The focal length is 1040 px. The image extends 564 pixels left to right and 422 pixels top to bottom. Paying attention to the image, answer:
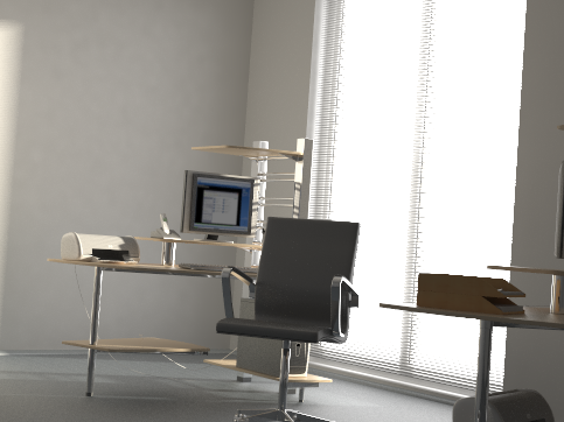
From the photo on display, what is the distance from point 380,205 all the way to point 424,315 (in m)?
0.87

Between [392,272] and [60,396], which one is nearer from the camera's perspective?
[60,396]

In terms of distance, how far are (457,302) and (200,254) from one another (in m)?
4.74

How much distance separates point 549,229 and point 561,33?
1.12m

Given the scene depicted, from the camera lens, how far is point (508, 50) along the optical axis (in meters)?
6.47

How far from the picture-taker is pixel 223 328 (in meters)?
4.74

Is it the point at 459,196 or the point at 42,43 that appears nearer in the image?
the point at 459,196

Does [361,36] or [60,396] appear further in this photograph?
[361,36]

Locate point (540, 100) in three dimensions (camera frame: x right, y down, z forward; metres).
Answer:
(1.48, -0.64, 6.02)

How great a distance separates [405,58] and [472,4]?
0.76 metres

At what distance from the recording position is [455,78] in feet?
21.9

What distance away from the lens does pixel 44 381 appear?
238 inches

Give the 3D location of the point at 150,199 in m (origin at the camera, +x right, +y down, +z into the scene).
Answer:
(-1.00, -0.08, 7.84)

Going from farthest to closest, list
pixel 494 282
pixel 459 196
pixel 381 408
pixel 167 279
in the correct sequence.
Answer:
pixel 167 279
pixel 459 196
pixel 381 408
pixel 494 282

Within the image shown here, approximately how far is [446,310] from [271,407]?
2.46 metres

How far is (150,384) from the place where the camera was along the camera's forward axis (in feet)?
20.6

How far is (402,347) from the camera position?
6845 mm

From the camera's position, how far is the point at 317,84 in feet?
25.5

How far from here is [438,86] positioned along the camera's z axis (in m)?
6.93

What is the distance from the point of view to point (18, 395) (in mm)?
5494

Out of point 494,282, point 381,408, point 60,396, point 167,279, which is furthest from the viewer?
point 167,279

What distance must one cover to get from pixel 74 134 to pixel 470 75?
283cm

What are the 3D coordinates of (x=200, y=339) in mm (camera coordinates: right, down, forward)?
(-644, 1015, 8139)
